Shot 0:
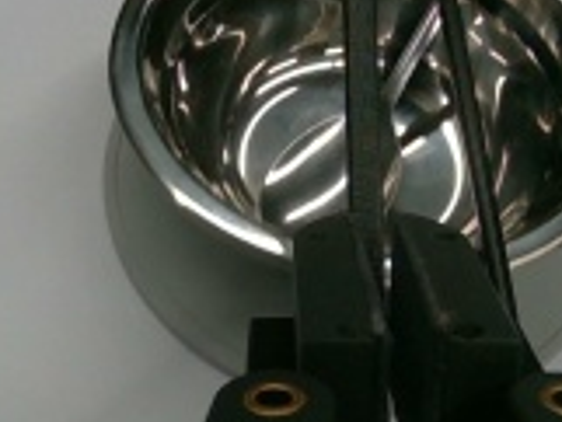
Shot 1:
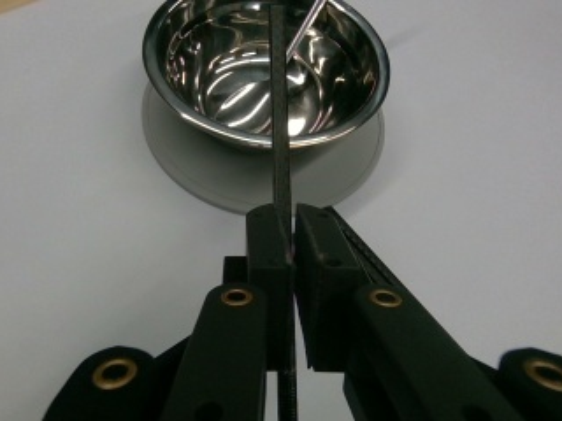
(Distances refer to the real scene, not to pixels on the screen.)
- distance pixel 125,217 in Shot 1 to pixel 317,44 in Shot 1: 16.2 centimeters
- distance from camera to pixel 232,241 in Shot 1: 20.8 centimeters
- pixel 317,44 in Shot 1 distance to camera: 25.0 centimeters
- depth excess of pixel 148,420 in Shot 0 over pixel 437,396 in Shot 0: 11.9 centimeters
